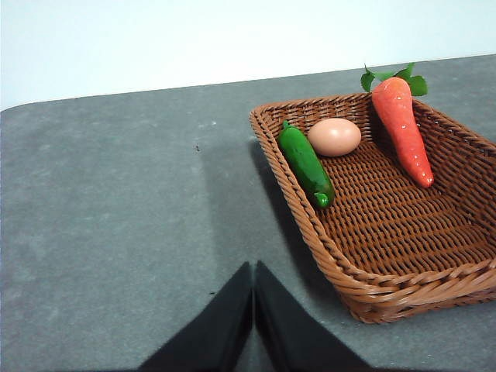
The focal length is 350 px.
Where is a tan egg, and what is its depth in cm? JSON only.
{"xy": [333, 137], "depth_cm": 38.8}
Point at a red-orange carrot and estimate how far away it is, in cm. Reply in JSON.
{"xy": [403, 128], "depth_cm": 37.6}
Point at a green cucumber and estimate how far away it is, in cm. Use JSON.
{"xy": [306, 164], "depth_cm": 34.7}
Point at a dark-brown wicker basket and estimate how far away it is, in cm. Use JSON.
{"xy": [403, 241], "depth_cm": 29.0}
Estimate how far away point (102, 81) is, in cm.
68.3
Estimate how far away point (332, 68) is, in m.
0.764
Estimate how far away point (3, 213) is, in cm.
37.3
